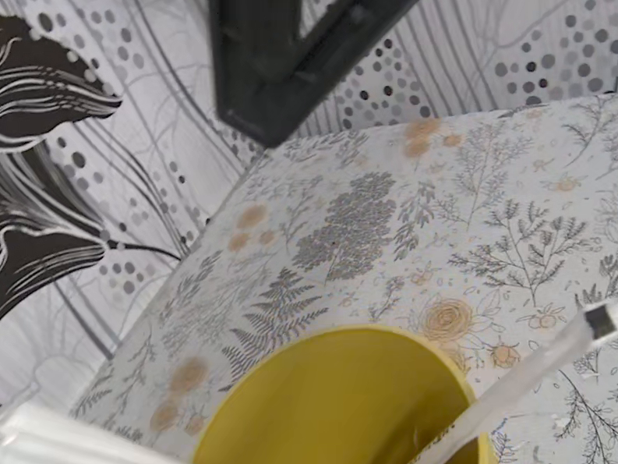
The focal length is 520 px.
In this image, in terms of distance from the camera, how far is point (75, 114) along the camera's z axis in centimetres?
56.8

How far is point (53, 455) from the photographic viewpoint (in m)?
0.162

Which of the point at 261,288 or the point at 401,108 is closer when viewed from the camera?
the point at 261,288

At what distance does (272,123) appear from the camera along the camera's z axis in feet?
0.351

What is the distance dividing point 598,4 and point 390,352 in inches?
18.51

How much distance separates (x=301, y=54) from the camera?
0.331 ft

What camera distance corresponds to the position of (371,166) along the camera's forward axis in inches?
23.78

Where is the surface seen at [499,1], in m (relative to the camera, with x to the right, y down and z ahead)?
(0.194, -0.216, 0.568)

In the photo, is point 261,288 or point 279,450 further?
point 261,288

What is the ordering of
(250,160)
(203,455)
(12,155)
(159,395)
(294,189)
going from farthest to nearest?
(250,160) → (294,189) → (12,155) → (159,395) → (203,455)

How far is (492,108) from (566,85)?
81 millimetres

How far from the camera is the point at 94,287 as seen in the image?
57.3 cm

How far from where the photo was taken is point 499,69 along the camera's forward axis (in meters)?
0.610

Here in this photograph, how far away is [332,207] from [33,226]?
0.305m

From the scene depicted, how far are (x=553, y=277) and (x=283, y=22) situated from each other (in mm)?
351

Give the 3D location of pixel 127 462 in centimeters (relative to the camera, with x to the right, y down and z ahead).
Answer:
(-6.2, 7.4, 17.3)

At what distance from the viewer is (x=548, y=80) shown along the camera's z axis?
23.43 inches

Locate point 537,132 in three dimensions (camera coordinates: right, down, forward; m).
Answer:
(0.220, -0.086, 0.526)

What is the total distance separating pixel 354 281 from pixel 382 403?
240 mm

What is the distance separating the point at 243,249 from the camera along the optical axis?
589mm

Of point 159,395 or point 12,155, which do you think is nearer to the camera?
point 159,395

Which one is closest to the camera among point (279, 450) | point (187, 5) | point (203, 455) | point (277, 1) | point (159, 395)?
point (277, 1)

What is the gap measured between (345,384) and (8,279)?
41.0 cm
